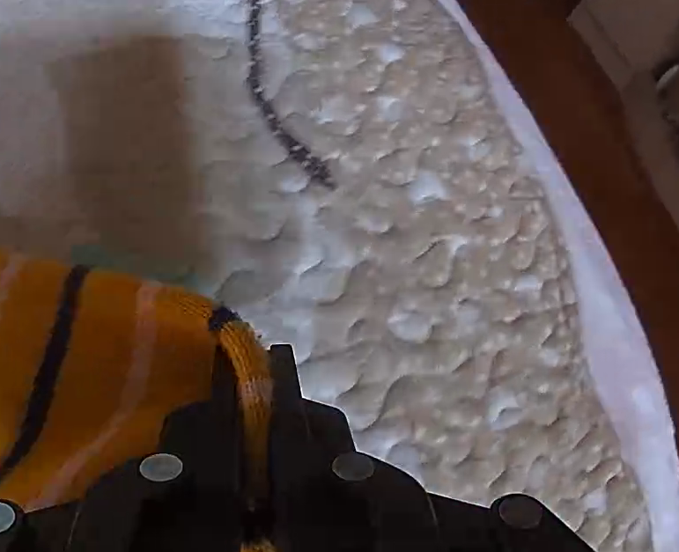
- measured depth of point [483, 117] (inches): 9.3
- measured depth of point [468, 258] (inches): 8.3
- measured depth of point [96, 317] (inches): 5.7
